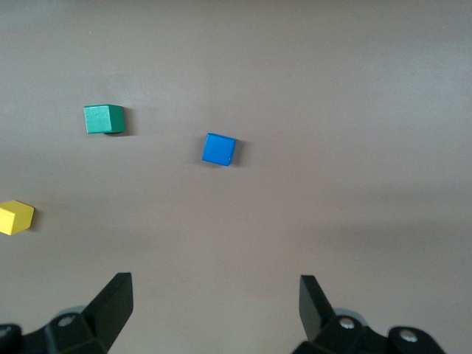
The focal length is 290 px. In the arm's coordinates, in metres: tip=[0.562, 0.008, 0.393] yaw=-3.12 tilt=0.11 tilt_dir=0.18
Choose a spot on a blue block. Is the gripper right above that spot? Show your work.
Blue block: pixel (218, 149)
Spot straight below the gripper: (252, 181)
Offset right in the picture ≈ -0.056 m
Offset up in the picture ≈ 0.064 m
Picture right, in the arm's axes = (cos(yaw), sin(yaw)) = (cos(-3.12), sin(-3.12)) = (-1.000, -0.022)
Picture up, in the arm's axes = (-sin(yaw), cos(yaw)) = (0.022, -1.000)
Move = offset right * picture right + offset up * picture up = -0.056 * (-1.000, -0.022) + 0.064 * (0.022, -1.000) = (0.057, -0.063) m
Target = tip + move = (0.562, 0.008) + (0.057, -0.063) = (0.619, -0.055) m
Length of the move = sqrt(0.057^2 + (-0.063)^2) = 0.085 m
Lined up (within 0.02 m)? 0.085 >= 0.02, so no
